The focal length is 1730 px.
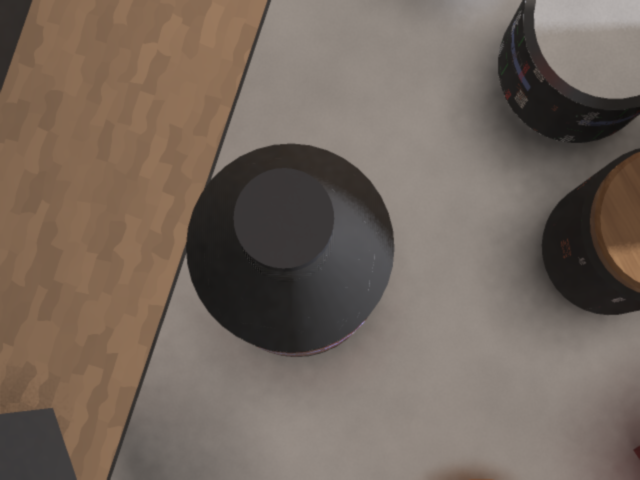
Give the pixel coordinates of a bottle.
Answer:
[290,248]

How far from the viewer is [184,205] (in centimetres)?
159.1

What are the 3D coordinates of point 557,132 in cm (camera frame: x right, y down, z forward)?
(10.9, -4.9, 79.4)

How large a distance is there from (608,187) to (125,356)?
96.3 centimetres

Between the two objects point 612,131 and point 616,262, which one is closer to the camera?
point 616,262

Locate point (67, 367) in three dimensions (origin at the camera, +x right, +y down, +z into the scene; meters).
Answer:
(-0.231, 0.116, 1.579)

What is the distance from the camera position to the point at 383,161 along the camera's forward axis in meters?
0.82

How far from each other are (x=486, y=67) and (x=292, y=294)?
0.895ft

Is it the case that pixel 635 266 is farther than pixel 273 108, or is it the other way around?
pixel 273 108

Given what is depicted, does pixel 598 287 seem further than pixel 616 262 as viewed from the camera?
Yes

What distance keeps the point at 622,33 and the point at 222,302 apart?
0.22 meters

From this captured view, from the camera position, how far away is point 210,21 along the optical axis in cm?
160.4

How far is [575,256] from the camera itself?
71.6cm

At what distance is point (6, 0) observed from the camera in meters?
1.51

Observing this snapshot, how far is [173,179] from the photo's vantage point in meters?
1.59

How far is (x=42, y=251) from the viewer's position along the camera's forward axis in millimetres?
1587

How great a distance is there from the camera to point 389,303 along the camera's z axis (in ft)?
2.67

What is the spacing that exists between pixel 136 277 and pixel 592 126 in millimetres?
877
